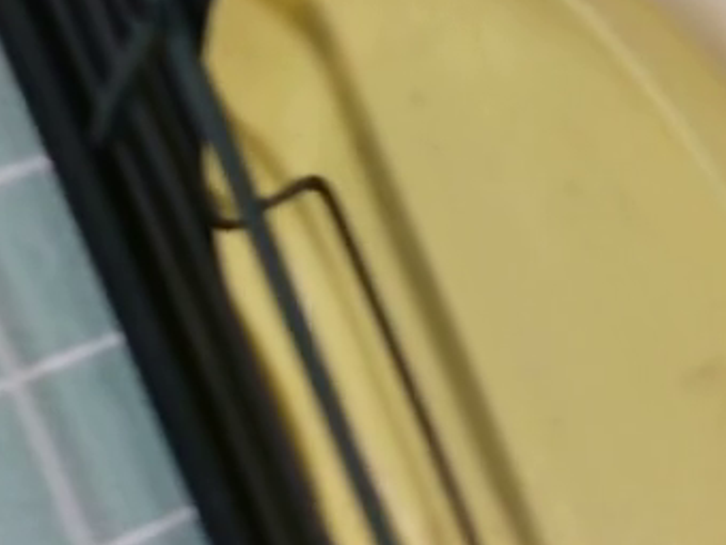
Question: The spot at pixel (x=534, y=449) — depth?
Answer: 26.2 centimetres.

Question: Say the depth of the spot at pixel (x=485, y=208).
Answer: 25.1 centimetres.

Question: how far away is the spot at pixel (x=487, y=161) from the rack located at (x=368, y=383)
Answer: 7.8 centimetres.

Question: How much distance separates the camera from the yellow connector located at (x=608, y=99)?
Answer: Can't see any yellow connector.

